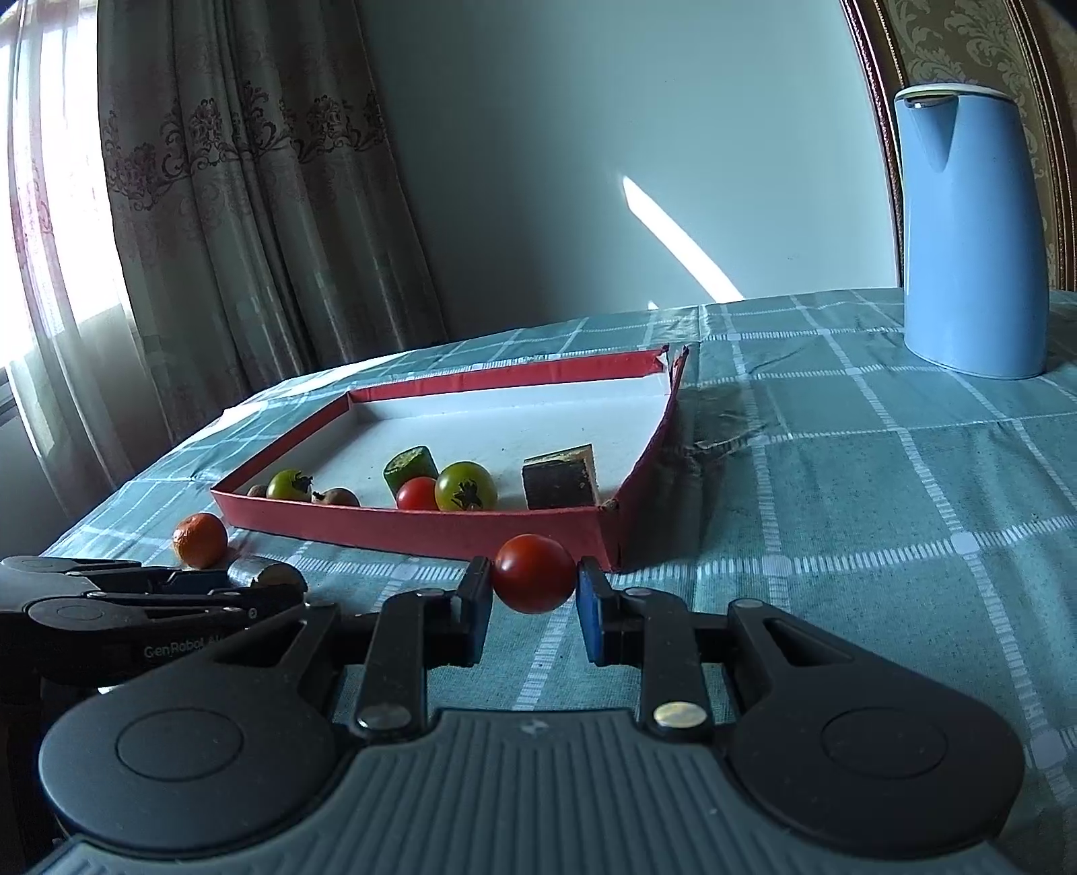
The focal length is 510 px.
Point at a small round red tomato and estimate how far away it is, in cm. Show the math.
Location: (534, 573)
Edge pixels: (534, 534), (534, 614)
Size in the image = 614 - 534 = 80 px
Physical size ≈ 2.1 cm
Distance = focal length * physical size / size in the image = 510 * 2.1 / 80 = 13.4 cm
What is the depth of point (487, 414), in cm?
40.6
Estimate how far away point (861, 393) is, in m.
0.29
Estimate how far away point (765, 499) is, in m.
0.23
